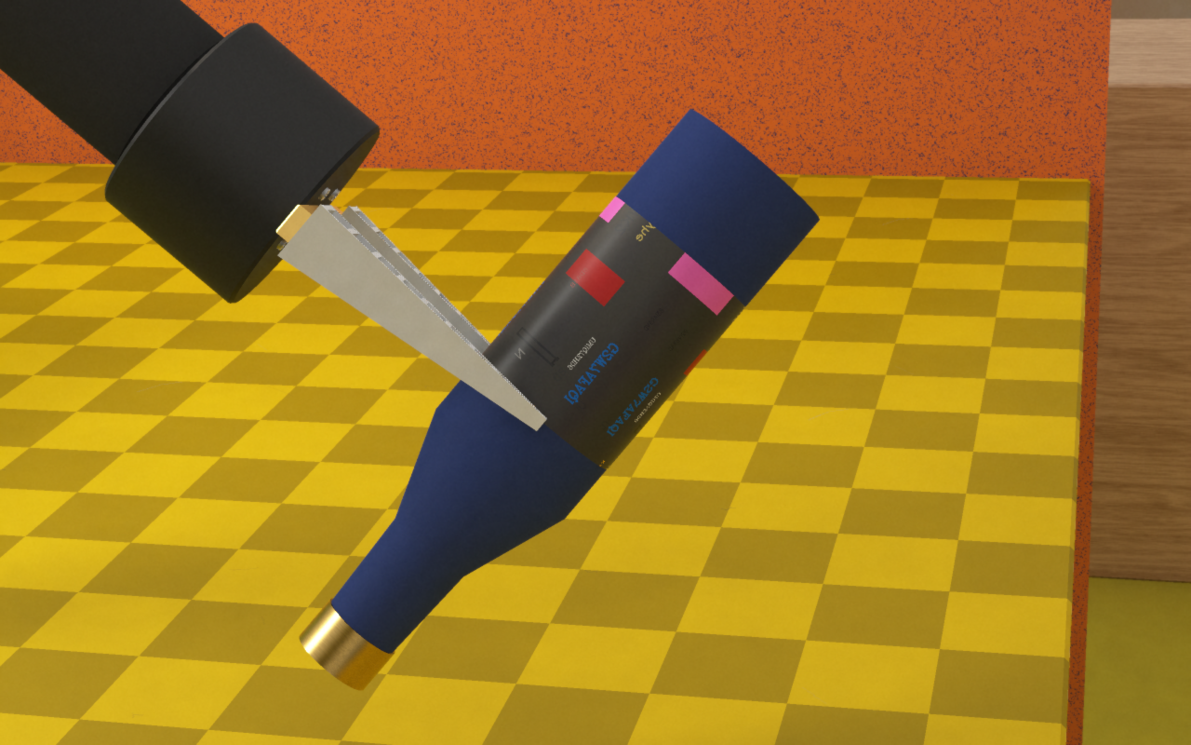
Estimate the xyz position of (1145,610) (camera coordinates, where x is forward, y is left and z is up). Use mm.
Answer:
(2502, -658, -284)

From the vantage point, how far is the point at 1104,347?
2488mm

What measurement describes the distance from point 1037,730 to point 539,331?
0.809 ft

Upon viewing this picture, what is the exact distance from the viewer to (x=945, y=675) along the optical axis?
2.718 ft

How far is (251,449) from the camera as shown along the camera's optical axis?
43.12 inches

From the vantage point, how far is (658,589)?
914mm

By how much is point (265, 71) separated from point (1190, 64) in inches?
77.11

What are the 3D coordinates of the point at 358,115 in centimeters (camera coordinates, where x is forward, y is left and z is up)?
(72.0, 8.1, 8.9)

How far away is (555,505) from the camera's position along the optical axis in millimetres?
723

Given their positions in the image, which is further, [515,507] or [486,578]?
[486,578]

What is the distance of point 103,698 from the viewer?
84.0 cm

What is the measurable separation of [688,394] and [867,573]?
0.812 feet

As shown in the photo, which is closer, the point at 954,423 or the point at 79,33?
the point at 79,33

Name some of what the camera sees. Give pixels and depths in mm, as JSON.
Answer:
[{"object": "bottle", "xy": [577, 376], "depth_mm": 709}]

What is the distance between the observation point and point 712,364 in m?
1.191

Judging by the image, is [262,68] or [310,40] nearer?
[262,68]

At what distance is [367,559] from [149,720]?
5.72 inches

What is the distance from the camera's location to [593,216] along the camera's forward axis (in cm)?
150.4
